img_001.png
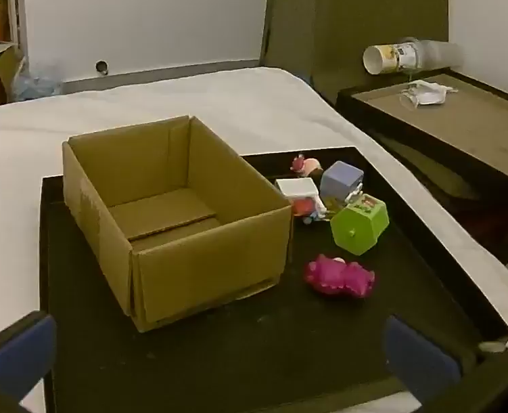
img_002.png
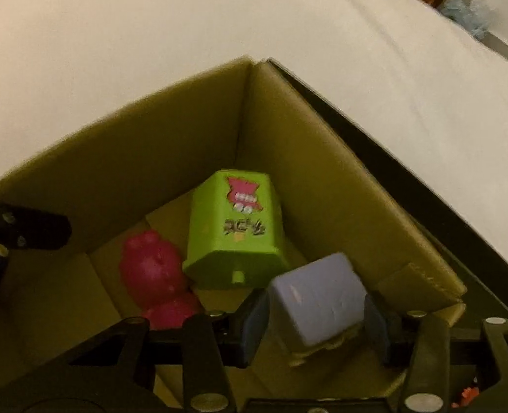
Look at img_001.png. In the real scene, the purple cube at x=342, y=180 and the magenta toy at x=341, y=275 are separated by 15.6 centimetres, point to point.
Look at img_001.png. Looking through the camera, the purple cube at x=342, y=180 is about 61.8 centimetres away.
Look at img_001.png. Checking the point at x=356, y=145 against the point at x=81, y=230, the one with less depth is the point at x=81, y=230.
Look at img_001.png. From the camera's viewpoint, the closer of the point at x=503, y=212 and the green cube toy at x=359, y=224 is the green cube toy at x=359, y=224.
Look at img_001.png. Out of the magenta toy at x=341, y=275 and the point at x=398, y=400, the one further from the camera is the magenta toy at x=341, y=275.
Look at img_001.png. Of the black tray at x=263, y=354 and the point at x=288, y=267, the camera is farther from the point at x=288, y=267.
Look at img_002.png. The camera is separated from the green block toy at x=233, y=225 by 18.7 centimetres.
